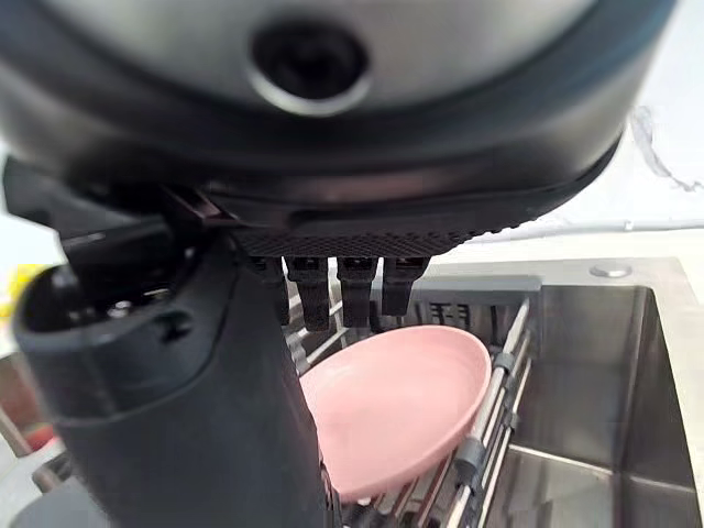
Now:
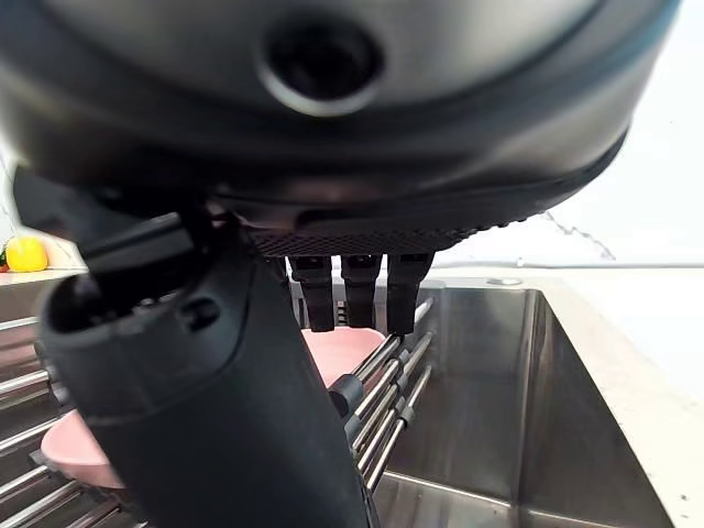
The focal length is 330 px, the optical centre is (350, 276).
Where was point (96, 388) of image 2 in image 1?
on the gripper
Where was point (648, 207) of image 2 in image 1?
out of view
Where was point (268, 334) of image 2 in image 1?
on the gripper
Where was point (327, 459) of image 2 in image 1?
on the gripper
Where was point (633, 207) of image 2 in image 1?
out of view
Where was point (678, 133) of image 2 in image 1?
out of view
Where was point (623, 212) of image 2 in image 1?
out of view
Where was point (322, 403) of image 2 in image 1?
on the gripper
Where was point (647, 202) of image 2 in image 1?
out of view
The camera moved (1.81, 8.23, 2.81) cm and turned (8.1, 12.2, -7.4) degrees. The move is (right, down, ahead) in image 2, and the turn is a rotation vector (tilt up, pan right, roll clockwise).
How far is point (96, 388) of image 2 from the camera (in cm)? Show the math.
Match in image 1: it moves with the camera, so can't triangulate
Depth ≈ 5.1 cm
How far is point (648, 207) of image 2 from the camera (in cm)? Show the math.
Match in image 1: out of view, so can't triangulate
Depth ≈ 38.4 cm
